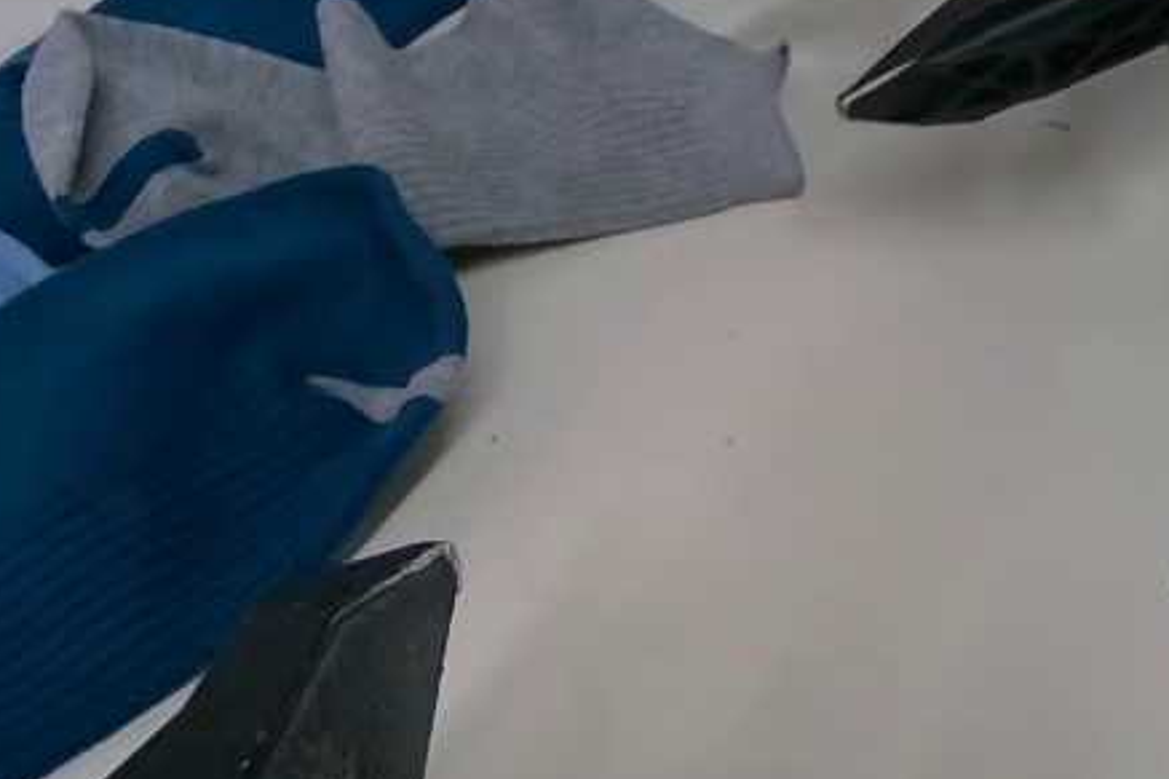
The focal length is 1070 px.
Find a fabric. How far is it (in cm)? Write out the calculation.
Position in the image: (576, 111)
Edges: (39, 168), (783, 56)
Size in the image = √((783 − 39)² + (168 − 56)²) = 752 px
Physical size ≈ 17.7 cm
Distance = focal length × physical size ÷ size in the image = 1070 × 17.7 ÷ 752 = 25.2 cm
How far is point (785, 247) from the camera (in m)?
0.24
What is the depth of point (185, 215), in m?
0.20
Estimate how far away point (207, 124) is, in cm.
23.1
